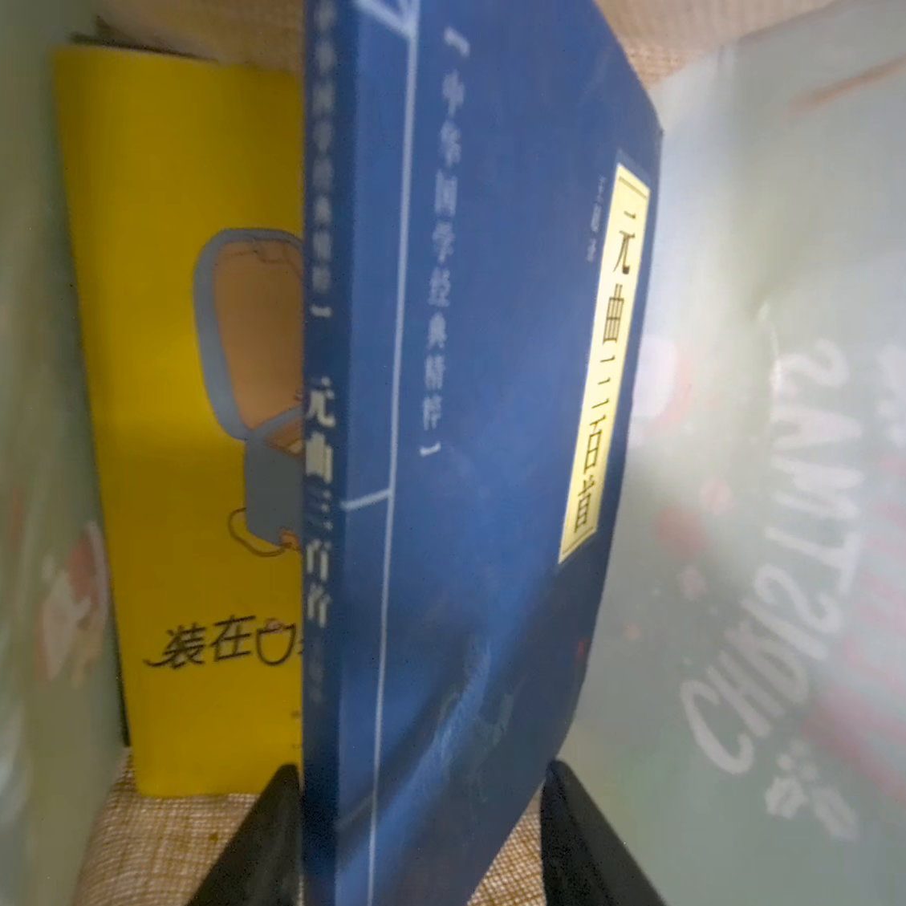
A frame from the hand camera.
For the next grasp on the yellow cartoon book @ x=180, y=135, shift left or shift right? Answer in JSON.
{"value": "left"}
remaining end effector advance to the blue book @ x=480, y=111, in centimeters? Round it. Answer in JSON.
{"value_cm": 2}
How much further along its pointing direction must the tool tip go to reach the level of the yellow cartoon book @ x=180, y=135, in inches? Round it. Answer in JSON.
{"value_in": 4}
